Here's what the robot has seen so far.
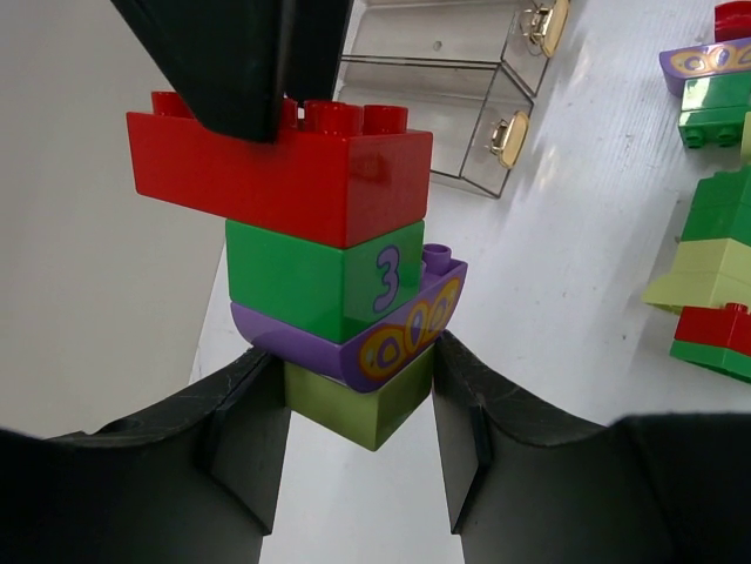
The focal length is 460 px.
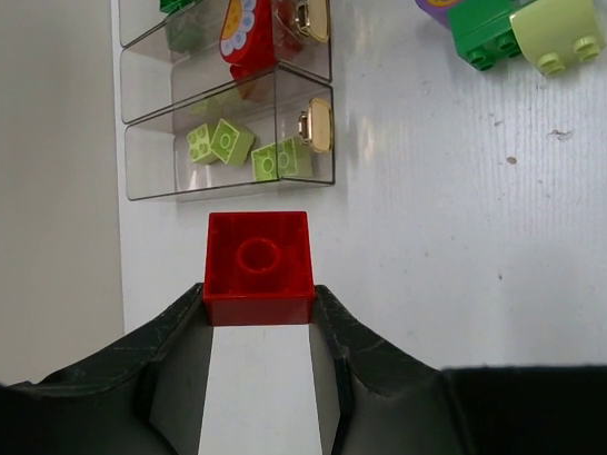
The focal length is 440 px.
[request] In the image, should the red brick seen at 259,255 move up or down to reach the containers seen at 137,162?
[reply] up
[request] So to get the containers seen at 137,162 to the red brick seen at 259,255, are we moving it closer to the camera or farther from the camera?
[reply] closer
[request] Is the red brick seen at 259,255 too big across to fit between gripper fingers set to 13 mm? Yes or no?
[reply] Yes.
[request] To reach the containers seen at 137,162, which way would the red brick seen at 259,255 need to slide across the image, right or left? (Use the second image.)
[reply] left
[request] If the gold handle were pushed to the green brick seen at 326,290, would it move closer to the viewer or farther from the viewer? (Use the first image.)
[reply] closer
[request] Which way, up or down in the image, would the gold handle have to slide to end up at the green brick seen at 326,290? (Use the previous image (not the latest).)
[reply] down
